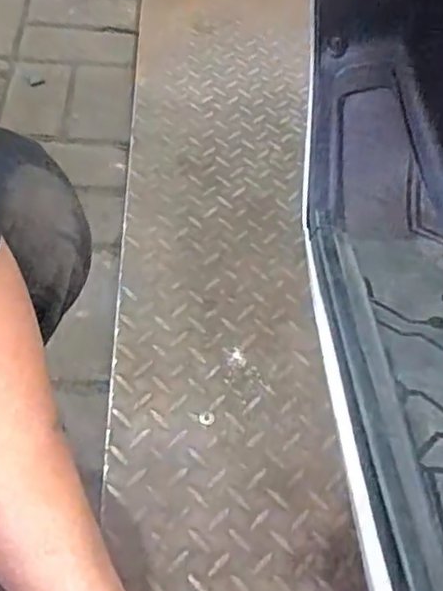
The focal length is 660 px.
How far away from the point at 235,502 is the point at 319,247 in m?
0.352

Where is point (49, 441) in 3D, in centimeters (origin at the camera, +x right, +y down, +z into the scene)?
(-9.0, 7.6, 34.2)

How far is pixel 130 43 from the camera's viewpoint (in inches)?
46.96

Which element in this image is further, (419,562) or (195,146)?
(195,146)

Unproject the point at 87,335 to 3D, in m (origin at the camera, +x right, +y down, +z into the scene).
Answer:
(-0.164, 0.049, 0.800)

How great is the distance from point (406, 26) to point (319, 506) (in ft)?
1.575

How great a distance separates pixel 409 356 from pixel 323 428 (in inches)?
14.97

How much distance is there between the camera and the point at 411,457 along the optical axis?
1.088 ft

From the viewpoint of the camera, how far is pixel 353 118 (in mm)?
466

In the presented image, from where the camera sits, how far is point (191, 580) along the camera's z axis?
0.643 meters

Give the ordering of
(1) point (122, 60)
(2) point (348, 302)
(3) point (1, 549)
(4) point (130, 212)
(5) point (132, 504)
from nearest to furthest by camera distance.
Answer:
1. (3) point (1, 549)
2. (2) point (348, 302)
3. (5) point (132, 504)
4. (4) point (130, 212)
5. (1) point (122, 60)

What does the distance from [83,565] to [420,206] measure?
1.049 ft

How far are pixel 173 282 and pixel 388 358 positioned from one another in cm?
50.5

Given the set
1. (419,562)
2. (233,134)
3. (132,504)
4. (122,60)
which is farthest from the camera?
(122,60)

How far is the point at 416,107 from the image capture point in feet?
1.511

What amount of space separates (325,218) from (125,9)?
0.965 metres

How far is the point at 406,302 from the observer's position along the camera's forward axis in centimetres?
41.1

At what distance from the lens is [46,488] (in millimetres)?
335

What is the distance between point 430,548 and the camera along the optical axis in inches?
11.76

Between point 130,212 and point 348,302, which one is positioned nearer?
point 348,302

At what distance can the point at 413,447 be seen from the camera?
13.26 inches

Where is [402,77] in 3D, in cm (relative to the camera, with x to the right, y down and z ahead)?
(12.3, -14.9, 45.3)

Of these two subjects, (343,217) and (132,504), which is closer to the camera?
(343,217)
